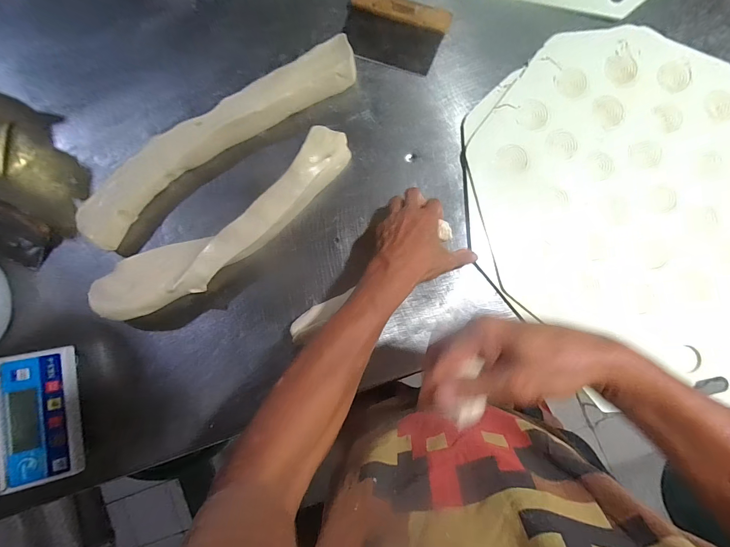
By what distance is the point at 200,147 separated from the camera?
0.467 m

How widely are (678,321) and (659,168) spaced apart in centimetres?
20.8

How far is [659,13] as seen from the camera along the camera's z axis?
441 millimetres

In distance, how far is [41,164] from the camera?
50.3cm

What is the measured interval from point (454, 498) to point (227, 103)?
0.530 meters

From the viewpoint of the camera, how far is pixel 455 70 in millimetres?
456

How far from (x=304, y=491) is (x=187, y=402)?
0.284m

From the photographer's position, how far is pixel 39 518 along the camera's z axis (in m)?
1.058

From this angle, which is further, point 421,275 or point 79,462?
point 79,462

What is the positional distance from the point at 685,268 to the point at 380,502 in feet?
1.628

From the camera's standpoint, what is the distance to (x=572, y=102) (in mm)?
438

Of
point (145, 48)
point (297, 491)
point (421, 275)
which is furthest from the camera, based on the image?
point (145, 48)

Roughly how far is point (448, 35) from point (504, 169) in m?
0.208

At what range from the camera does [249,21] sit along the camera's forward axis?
48.2 centimetres

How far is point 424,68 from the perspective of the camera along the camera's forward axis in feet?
1.516

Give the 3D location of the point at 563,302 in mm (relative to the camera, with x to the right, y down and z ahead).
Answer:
(274, 40, 435)

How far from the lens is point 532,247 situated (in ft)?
1.439

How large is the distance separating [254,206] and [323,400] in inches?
11.06

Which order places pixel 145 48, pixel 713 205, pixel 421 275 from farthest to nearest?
1. pixel 145 48
2. pixel 713 205
3. pixel 421 275

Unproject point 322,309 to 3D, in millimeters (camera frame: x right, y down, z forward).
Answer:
(-59, 49, 432)

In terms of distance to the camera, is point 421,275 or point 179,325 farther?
point 179,325

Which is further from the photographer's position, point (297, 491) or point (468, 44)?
point (468, 44)

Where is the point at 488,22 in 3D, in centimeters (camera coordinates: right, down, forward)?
(17.4, -35.6, 44.8)
